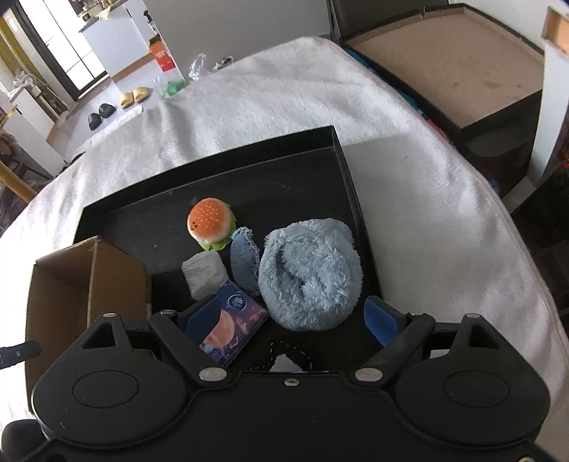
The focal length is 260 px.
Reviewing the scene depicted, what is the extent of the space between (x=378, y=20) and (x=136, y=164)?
2.014 ft

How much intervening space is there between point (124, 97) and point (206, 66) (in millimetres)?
834

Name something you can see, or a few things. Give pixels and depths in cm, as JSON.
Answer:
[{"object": "purple packet", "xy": [231, 330], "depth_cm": 21.7}, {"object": "big light blue fuzzy plush", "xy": [309, 273], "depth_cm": 18.7}, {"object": "grey soft block", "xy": [205, 273], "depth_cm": 24.0}, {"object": "open dark case", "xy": [445, 71], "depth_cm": 34.5}, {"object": "burger plush", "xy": [212, 227], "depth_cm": 25.7}]

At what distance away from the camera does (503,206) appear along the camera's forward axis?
0.712 feet

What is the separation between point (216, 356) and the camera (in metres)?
0.208

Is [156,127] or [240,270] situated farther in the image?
[156,127]

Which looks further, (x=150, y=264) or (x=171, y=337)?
(x=150, y=264)

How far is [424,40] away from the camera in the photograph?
1.261 ft

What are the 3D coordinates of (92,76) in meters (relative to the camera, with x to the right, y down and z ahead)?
(-2.283, -1.801, 1.958)

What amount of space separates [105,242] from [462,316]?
33.7 cm

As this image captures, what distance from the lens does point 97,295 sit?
0.183 meters

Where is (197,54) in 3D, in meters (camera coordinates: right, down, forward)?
(-0.499, -0.945, 1.094)

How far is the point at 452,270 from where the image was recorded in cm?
20.9

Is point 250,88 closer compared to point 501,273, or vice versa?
point 501,273

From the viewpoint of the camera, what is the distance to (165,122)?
0.429 m

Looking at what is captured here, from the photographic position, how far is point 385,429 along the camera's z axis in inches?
1.51

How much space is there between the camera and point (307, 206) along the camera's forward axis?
279mm
